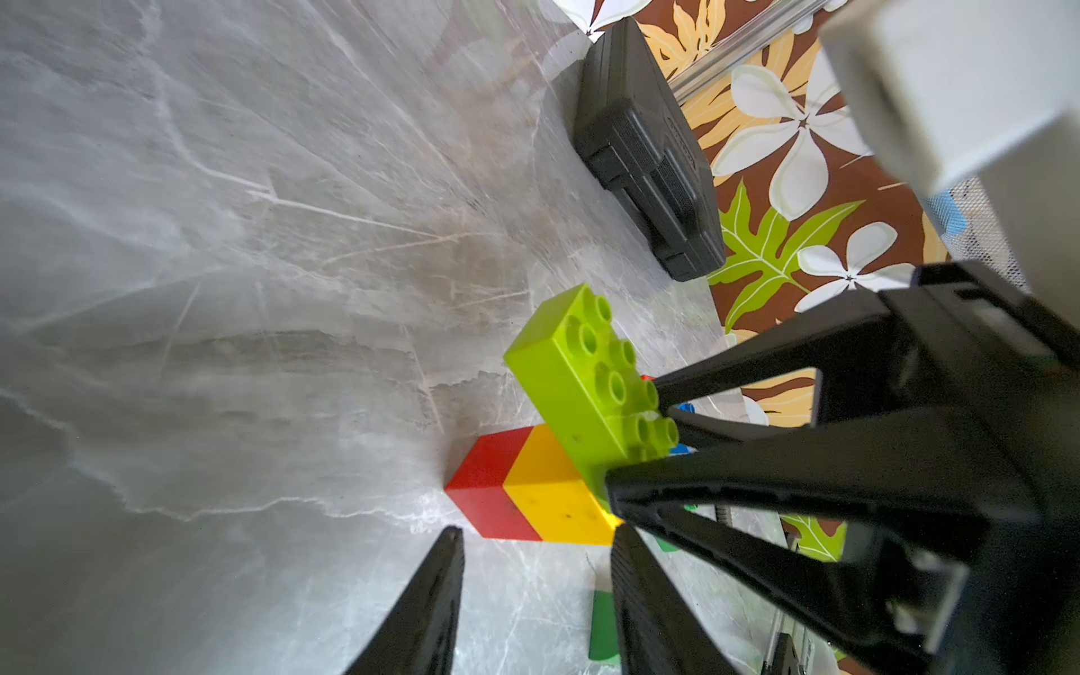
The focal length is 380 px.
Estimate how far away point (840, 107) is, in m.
0.55
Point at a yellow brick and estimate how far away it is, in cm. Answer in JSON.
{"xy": [545, 488], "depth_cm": 13.5}
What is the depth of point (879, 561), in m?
0.08
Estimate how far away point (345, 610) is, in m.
0.13
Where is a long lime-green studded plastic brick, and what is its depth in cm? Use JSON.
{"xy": [571, 361], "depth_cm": 10.2}
